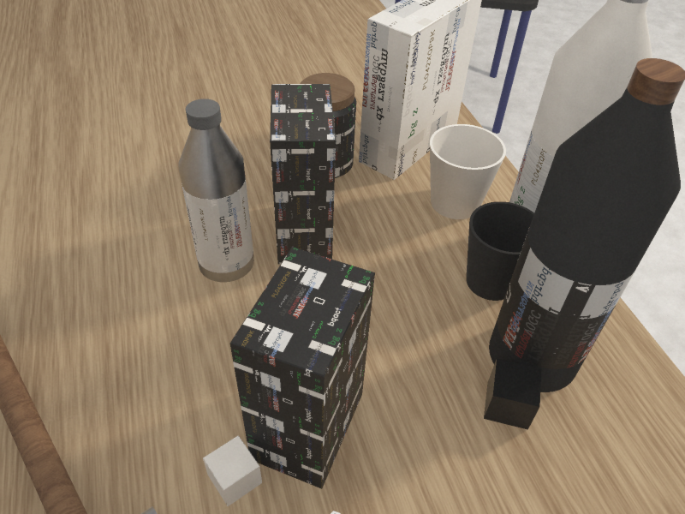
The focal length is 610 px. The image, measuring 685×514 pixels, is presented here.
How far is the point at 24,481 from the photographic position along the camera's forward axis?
0.501 meters

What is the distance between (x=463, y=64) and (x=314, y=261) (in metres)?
0.458

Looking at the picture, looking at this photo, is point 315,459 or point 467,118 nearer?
point 315,459

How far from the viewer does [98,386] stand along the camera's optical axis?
56.5cm

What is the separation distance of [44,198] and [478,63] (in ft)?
6.730

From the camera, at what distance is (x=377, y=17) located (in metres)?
0.673

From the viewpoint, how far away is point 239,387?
435 mm

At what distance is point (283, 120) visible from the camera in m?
0.582

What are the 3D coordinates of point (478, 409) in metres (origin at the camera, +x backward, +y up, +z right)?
(-0.561, -0.142, 0.126)

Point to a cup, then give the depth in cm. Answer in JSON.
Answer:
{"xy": [499, 234], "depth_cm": 66.0}

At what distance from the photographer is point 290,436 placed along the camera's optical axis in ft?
1.503

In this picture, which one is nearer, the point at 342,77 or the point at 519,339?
the point at 519,339

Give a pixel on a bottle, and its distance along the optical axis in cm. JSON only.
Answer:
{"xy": [592, 228], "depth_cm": 42.8}

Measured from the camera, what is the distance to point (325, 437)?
450mm

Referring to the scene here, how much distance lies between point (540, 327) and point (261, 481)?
268 millimetres

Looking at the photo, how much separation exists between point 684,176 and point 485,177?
1.608m

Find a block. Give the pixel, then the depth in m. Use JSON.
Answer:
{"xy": [233, 470], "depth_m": 0.480}

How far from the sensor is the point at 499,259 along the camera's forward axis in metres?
0.595

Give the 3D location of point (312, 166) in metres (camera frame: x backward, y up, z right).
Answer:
(-0.583, 0.087, -0.028)

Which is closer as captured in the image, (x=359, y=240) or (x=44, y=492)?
(x=44, y=492)

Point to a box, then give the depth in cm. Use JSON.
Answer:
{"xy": [303, 167], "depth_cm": 58.3}
